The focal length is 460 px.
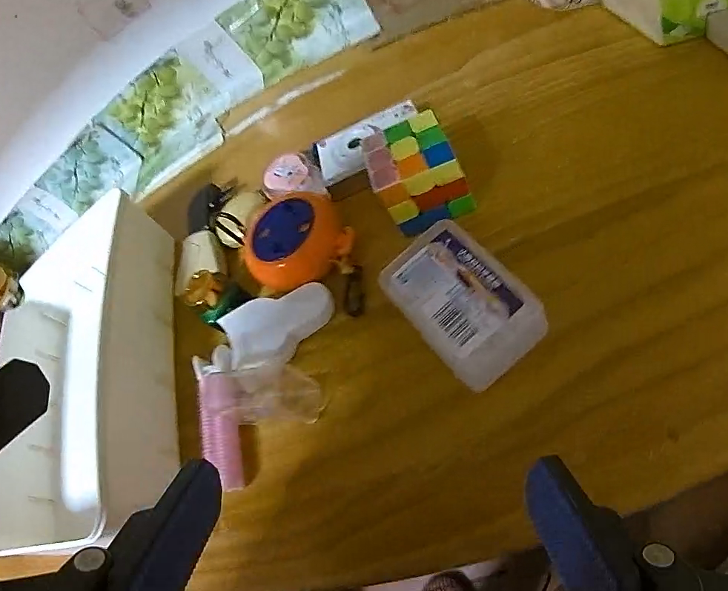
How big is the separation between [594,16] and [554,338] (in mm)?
329

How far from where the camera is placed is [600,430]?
0.215m

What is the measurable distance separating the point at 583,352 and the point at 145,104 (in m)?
0.556

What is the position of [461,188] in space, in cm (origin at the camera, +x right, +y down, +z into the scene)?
(6.1, -6.9, 28.3)

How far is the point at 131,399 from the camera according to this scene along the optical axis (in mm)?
302

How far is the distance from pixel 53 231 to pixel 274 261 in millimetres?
553

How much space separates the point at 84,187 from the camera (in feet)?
1.900

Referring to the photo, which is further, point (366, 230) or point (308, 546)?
point (366, 230)

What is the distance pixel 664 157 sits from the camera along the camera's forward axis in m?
0.260

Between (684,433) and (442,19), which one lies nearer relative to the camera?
(684,433)

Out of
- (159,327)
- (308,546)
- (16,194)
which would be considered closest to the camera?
(308,546)

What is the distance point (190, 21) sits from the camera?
42.8 centimetres

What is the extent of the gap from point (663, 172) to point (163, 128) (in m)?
0.563

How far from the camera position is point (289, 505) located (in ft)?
0.891

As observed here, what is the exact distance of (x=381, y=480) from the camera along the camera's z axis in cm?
25.4

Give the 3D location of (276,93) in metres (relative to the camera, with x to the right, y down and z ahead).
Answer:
(-0.099, -0.232, 0.484)

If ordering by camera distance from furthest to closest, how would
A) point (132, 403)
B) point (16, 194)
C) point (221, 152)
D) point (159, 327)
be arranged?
point (16, 194)
point (221, 152)
point (159, 327)
point (132, 403)

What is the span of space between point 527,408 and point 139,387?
0.898 feet

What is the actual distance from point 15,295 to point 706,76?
37.39 inches

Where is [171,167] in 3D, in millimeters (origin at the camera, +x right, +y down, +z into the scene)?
(-236, -162, 519)

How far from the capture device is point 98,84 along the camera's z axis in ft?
1.499

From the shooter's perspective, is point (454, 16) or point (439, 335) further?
point (454, 16)

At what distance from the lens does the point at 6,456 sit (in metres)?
0.355
